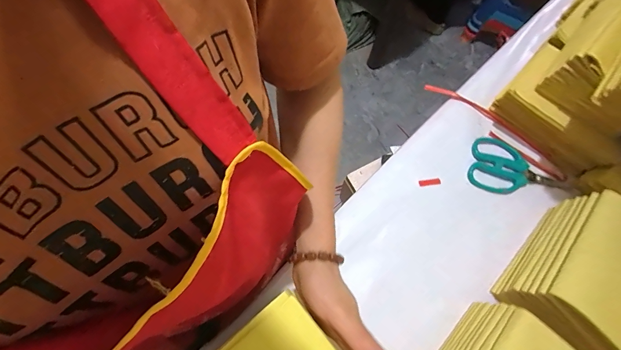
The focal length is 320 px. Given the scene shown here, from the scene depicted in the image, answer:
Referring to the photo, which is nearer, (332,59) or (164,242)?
(164,242)

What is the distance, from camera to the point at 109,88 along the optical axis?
13.4cm

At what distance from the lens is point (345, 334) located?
25.0 centimetres

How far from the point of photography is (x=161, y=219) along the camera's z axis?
0.176 metres

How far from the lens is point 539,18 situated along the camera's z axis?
59.3 cm

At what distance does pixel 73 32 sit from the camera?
0.118 m

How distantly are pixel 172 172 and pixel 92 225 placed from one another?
0.143ft

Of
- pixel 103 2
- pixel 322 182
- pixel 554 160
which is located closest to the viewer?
pixel 103 2

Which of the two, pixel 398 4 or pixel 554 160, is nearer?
pixel 554 160

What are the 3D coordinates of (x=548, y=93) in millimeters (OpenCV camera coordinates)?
(326, -111, 442)

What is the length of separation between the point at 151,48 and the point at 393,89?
63.12 inches

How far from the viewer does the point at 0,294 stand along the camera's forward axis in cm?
13.7

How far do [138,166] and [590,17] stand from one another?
0.660 m

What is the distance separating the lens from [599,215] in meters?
0.396

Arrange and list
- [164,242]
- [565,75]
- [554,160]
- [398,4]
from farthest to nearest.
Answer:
[398,4]
[554,160]
[565,75]
[164,242]

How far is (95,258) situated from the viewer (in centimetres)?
16.3

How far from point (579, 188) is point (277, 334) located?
0.474 meters

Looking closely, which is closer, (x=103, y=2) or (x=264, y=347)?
(x=103, y=2)

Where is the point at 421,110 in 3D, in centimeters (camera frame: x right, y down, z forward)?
(52.7, -30.7, 153.2)

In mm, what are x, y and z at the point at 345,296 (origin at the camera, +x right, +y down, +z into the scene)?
(29, 100, 266)

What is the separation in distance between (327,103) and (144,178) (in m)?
0.196

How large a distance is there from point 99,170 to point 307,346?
0.195 metres

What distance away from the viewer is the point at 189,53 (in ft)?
0.479
